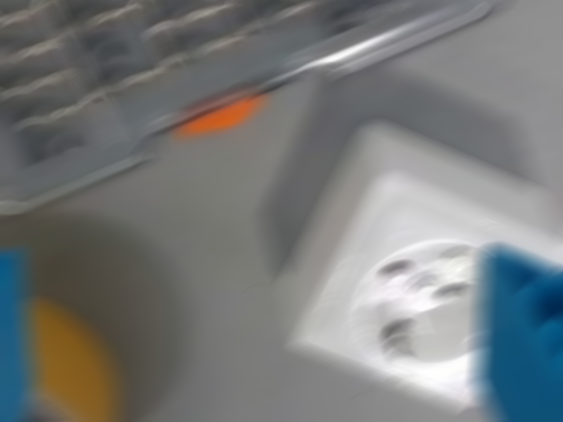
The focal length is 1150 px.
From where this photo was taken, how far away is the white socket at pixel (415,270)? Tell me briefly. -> Depth: 35.2 centimetres.
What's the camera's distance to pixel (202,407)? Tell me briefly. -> Around 40.8 centimetres.
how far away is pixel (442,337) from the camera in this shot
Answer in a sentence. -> It's about 35.4 centimetres away.
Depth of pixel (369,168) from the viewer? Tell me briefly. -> About 34.0 centimetres.
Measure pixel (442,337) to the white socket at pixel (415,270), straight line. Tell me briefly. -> Close to 2.2 centimetres.
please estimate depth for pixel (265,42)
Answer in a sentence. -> It's 33.9 centimetres away.
